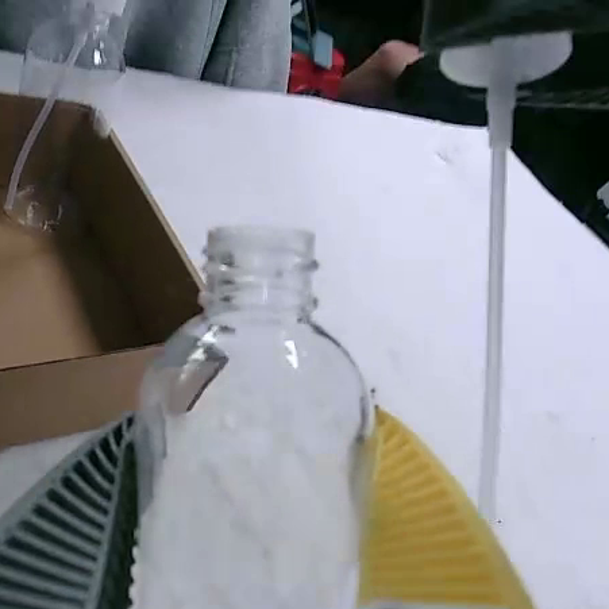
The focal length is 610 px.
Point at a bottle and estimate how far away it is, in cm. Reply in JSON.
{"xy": [254, 405], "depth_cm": 9.8}
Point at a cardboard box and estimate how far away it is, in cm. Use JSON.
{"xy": [30, 330], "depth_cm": 30.2}
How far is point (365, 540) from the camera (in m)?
0.091
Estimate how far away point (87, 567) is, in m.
0.085
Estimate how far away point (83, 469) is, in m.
0.102
